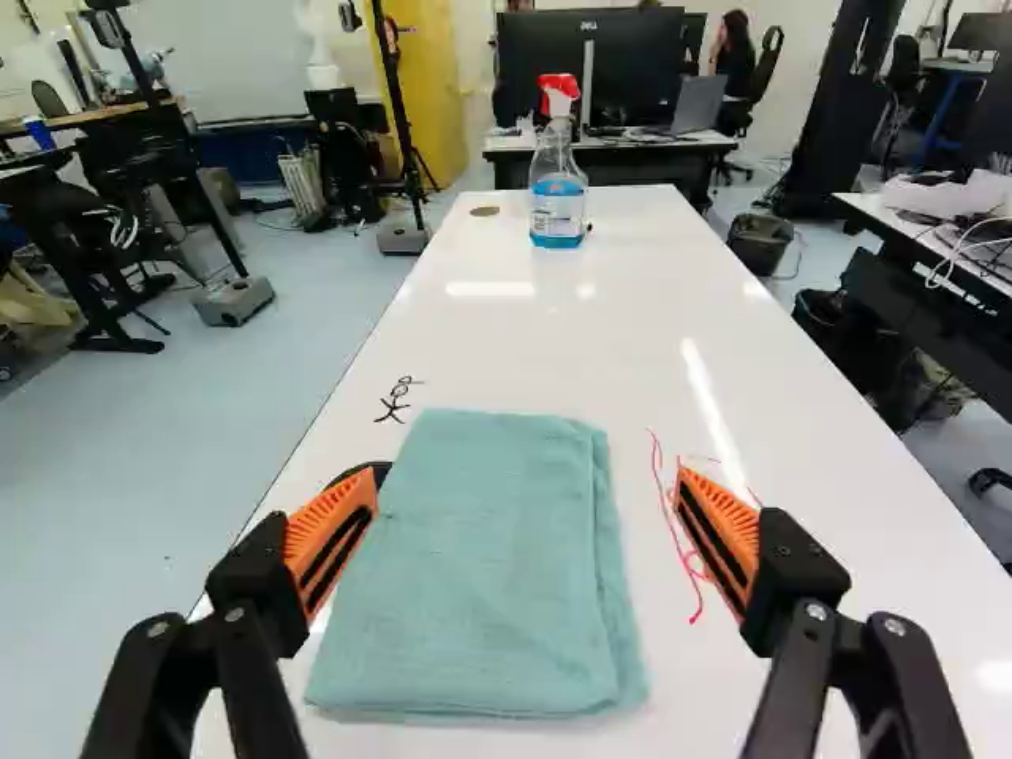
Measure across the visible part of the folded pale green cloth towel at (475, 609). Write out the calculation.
Real span ≈ 24.2 cm
Endpoints: (473, 411), (477, 716)
Span in pixels = √((477 - 473)² + (716 - 411)²) = 305 px
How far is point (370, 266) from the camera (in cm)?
261.8
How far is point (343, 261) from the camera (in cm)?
271.1
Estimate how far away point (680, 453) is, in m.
0.342
